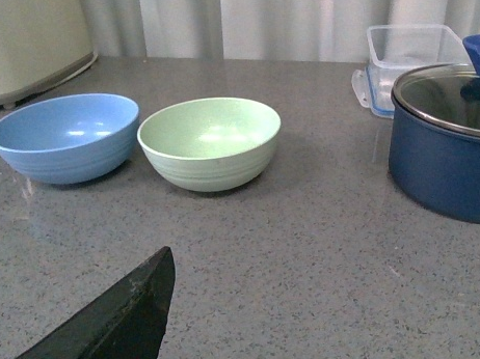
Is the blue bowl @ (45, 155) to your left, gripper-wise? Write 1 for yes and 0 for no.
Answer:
1
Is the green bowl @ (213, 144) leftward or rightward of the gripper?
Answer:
left
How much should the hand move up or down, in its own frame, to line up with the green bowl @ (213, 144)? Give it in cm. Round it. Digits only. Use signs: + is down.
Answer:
14
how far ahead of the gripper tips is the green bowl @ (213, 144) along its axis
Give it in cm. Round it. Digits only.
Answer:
33
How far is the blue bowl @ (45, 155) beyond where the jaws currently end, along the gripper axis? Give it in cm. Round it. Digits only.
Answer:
23
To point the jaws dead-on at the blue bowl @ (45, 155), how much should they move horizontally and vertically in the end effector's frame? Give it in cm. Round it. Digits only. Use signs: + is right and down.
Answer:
[-23, 10]
